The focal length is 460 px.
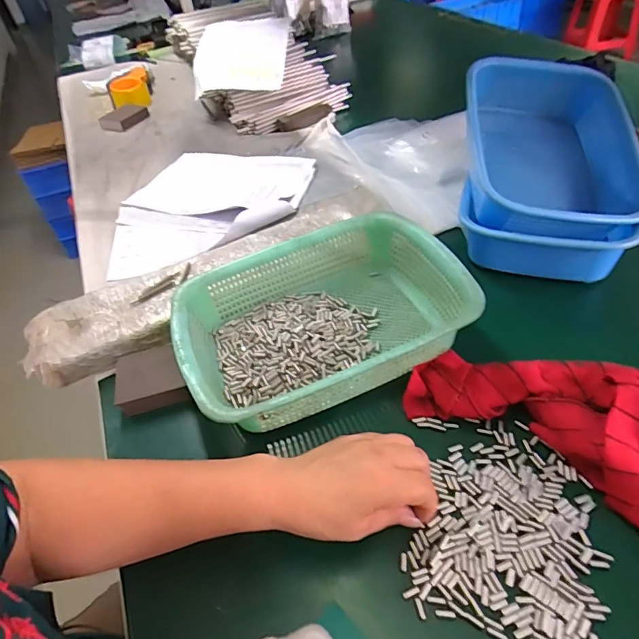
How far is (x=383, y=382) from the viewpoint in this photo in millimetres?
460

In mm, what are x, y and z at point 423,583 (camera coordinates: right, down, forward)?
(79, 201, 347)

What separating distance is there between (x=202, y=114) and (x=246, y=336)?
2.596ft

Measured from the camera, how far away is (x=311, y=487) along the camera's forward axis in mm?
337

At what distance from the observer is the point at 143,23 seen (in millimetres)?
1736

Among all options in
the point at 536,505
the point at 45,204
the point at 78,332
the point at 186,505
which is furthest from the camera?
the point at 45,204

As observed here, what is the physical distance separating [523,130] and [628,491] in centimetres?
55.1

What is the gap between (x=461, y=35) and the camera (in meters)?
1.372

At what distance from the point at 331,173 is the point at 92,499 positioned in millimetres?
656

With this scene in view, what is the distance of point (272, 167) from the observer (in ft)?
2.787

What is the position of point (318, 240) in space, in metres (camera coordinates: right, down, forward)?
(-0.001, -0.098, 0.562)

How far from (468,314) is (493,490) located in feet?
0.512

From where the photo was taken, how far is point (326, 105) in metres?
0.986

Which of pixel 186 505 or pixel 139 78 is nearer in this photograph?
pixel 186 505

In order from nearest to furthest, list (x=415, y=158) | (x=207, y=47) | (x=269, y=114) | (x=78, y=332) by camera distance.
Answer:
(x=78, y=332) → (x=415, y=158) → (x=269, y=114) → (x=207, y=47)

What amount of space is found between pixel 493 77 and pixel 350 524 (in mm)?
628

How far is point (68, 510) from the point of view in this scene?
0.333m

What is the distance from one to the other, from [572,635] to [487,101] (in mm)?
654

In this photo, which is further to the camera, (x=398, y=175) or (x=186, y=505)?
(x=398, y=175)

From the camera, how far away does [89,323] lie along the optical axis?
53.3 cm

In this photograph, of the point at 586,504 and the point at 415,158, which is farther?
the point at 415,158

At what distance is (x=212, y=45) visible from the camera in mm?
1111

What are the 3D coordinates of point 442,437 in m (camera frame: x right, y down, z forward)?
(0.117, 0.112, 0.434)
